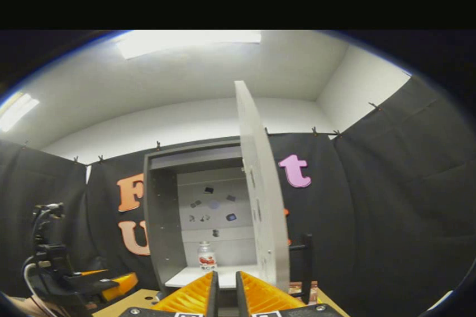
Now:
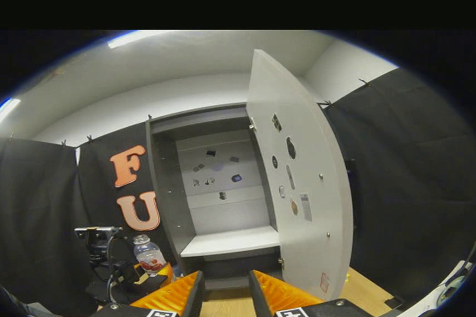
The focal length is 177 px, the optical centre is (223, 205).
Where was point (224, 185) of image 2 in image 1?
[219, 222]
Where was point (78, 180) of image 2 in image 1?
[85, 198]
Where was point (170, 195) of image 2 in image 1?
[161, 230]
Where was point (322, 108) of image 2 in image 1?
[329, 139]
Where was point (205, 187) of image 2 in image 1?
[200, 224]
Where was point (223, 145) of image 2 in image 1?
[221, 183]
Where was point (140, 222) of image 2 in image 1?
[138, 247]
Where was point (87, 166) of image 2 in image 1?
[95, 186]
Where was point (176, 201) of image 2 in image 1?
[170, 234]
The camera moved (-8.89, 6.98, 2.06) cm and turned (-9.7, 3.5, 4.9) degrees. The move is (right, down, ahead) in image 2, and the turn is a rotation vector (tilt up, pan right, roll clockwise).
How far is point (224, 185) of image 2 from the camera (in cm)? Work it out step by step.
In image 1: (219, 222)
Lens distortion: small
Without the rotation = (219, 222) rotated by (9.7, -3.5, -4.9) degrees = (208, 193)
Parallax in x = 208 - 224 = -16 px
Pixels from centre = 208 - 223 = -15 px
Depth = (focal length * move right - pixels from centre * move ahead) / parallax = (177 * (-8.89) - (-15) * 2.06) / (-16) = (-1573.53 - (-30.9)) / (-16) = -1542.63 / (-16) = 96.4 cm
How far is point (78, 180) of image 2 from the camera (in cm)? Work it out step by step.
In image 1: (85, 198)
Lens distortion: too large to triangulate
Depth: about 102.6 cm
